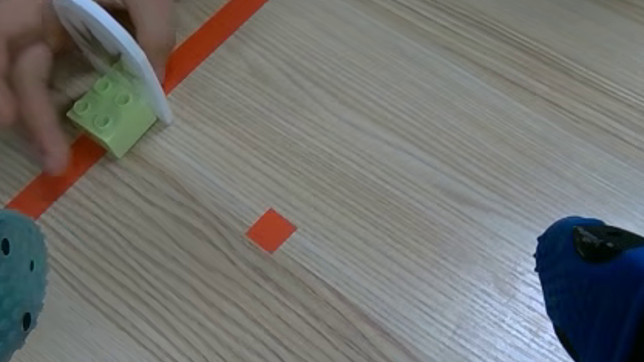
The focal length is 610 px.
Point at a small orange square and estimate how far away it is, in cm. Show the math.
Position in the image: (271, 229)
Endpoints: (258, 245), (283, 216)
Apparent size = sqrt((283 - 258)**2 + (245 - 216)**2) = 38 px
True size ~ 2.1 cm
Distance from the camera = focal length * true size / apparent size = 610 * 2.1 / 38 = 33.7 cm
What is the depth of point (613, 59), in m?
0.373
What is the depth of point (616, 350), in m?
0.093
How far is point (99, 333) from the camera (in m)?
0.308
